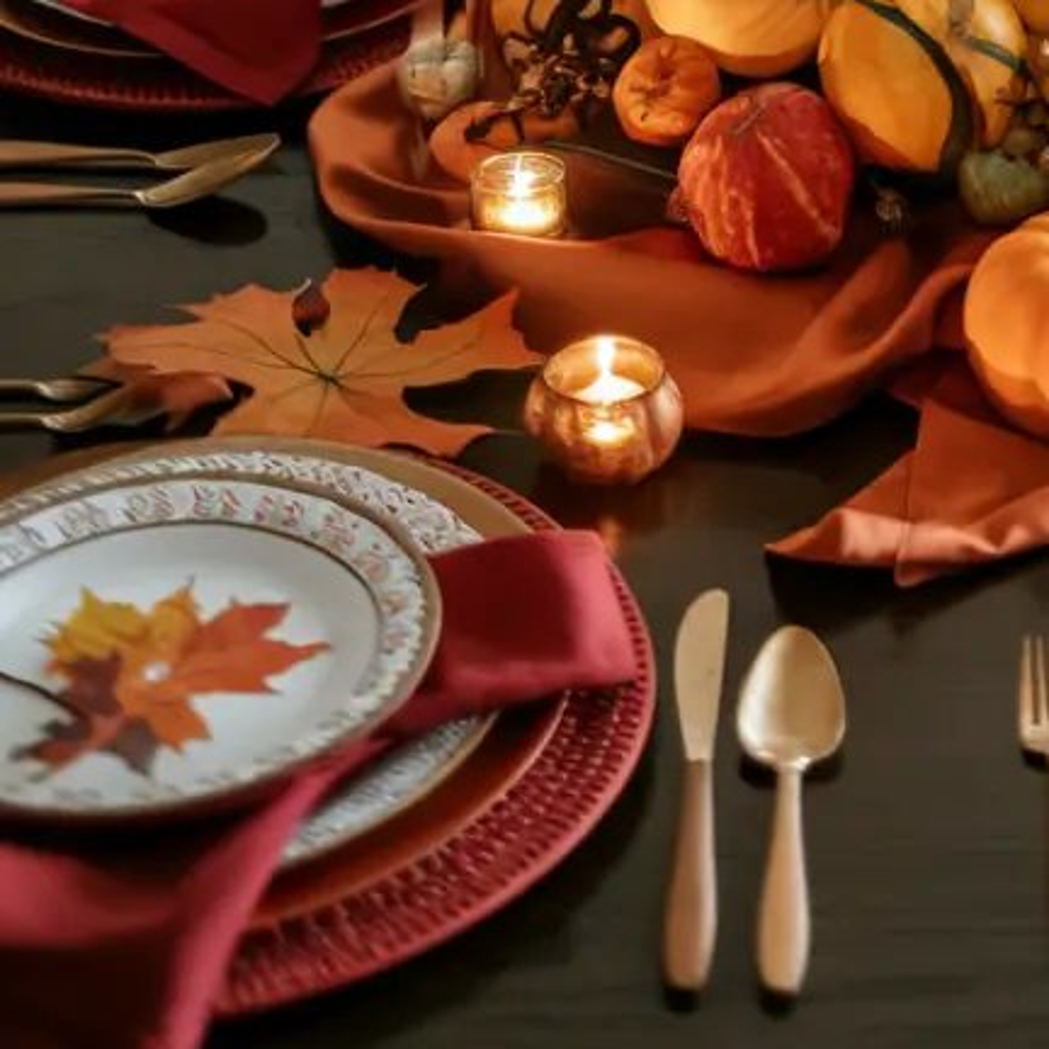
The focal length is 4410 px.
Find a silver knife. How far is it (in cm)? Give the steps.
Location: (698, 797)
Opposite edges: (688, 987), (707, 593)
Size in the image = sqrt((707 - 688)^2 + (987 - 593)^2) = 394 px
True size ≈ 15.5 cm
Depth = focal length * true size / size in the image = 4410 * 15.5 / 394 = 173.5 cm
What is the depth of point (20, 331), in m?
2.03
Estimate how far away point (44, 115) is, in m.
2.21
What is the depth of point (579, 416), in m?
1.91
